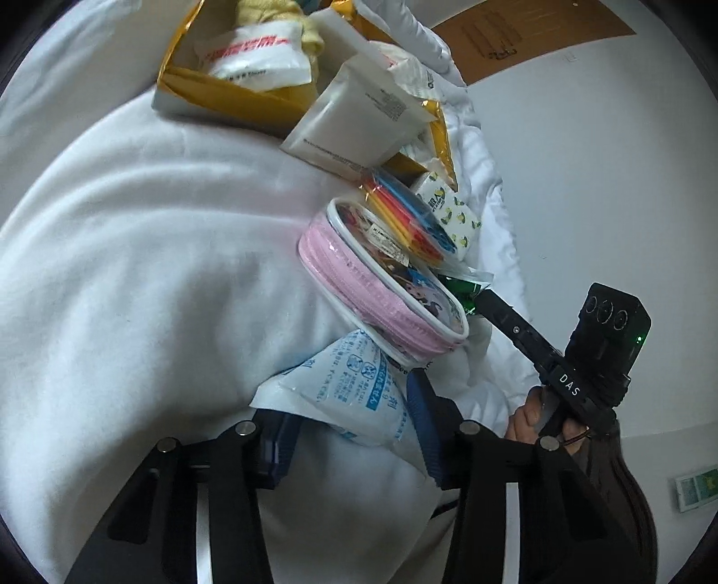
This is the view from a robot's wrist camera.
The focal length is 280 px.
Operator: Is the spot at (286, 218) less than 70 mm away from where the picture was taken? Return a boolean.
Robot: false
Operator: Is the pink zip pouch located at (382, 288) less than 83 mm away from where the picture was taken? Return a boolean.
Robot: false
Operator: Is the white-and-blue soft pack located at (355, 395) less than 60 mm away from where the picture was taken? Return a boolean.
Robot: false
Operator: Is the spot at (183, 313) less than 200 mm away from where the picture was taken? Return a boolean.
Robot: true
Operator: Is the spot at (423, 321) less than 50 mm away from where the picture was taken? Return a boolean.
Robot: false
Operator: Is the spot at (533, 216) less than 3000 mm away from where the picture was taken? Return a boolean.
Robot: true
